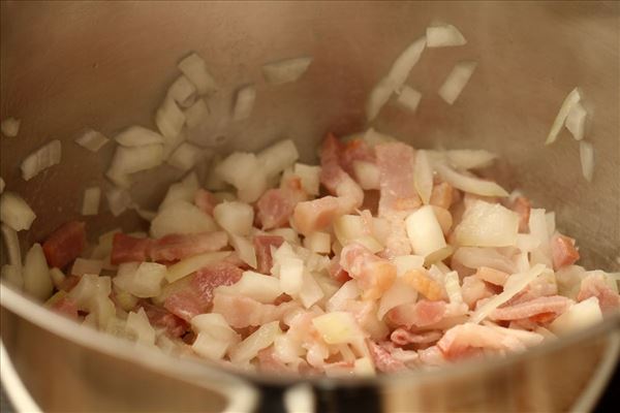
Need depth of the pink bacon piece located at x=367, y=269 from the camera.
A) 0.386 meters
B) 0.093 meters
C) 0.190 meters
A) 0.386 meters
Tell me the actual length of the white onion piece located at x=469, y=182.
0.024 meters
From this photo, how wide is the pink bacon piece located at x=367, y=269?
0.009 meters
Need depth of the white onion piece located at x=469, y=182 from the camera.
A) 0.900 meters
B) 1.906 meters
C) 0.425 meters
C) 0.425 meters
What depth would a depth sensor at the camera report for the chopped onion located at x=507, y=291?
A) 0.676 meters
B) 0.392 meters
B) 0.392 meters
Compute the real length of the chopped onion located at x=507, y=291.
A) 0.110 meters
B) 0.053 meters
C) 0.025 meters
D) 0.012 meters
C) 0.025 meters
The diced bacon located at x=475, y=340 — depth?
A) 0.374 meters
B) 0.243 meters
A) 0.374 meters
